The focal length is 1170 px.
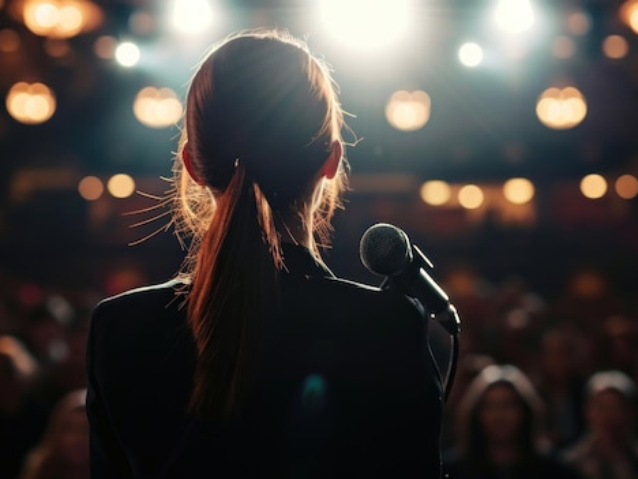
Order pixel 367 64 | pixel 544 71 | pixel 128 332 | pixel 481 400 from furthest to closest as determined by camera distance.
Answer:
1. pixel 544 71
2. pixel 367 64
3. pixel 481 400
4. pixel 128 332

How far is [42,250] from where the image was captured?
26463 millimetres

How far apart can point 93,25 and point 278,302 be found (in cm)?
2304

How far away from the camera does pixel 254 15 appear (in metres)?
17.9

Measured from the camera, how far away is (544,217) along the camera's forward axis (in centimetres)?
2951

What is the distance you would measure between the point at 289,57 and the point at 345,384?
475 mm

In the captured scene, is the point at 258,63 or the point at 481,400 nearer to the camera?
the point at 258,63

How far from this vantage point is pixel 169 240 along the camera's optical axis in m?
25.7

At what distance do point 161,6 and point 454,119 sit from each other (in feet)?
37.7

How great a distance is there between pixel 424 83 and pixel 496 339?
15.7m

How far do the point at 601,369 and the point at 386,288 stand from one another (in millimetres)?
7509

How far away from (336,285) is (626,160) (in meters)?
26.3

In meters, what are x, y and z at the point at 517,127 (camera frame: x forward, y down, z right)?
(26.02, -2.48, 4.41)

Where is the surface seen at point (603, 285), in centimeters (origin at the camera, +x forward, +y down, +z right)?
(2625, 104, 638)

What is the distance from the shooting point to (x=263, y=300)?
1.64 metres

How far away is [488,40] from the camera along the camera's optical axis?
18656 millimetres

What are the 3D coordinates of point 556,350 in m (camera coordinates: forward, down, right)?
(8.39, 0.79, 1.71)

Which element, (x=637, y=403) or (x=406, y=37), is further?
(x=406, y=37)

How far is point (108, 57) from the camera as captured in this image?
2528 centimetres

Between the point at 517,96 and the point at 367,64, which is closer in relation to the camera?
the point at 367,64

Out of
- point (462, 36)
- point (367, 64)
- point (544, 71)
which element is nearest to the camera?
point (462, 36)

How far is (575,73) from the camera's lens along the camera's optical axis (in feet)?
82.7

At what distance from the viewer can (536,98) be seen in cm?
2567
